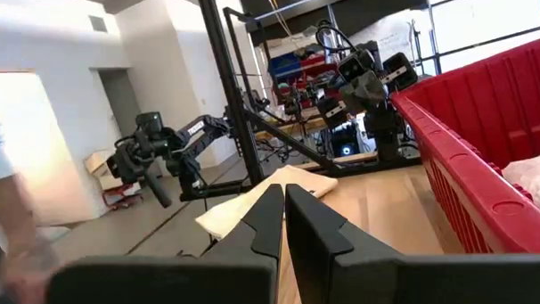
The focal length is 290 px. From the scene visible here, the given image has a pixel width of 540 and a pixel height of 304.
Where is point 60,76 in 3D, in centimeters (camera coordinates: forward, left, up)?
(401.9, 299.5, 108.1)

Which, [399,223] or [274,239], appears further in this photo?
[399,223]

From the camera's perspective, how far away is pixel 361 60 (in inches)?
22.35

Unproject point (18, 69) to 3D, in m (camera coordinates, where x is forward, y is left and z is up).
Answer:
(3.567, 3.204, 1.055)

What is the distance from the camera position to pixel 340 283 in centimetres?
5.5

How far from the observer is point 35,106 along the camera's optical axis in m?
3.71

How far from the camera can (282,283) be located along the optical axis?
40.6cm

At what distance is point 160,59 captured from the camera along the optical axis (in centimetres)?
508.2

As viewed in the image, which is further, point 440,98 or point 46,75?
point 46,75

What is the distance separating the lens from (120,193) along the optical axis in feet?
14.57

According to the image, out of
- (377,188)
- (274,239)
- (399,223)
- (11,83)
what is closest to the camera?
(274,239)

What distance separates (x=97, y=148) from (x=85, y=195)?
2.481ft

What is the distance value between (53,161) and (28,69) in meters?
1.27

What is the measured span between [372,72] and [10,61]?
4.64 meters

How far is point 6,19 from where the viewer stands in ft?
11.61

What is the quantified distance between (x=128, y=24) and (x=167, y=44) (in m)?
0.85

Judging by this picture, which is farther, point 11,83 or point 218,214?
point 11,83

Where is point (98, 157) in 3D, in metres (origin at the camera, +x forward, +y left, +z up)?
(4.287, 2.589, -0.080)

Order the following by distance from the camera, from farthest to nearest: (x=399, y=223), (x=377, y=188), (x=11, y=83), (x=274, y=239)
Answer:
(x=11, y=83), (x=377, y=188), (x=399, y=223), (x=274, y=239)

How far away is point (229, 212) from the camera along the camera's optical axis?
2.250 ft

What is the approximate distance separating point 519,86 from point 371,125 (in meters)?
0.28

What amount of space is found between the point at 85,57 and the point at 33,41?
704mm

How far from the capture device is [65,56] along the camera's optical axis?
4.14 meters
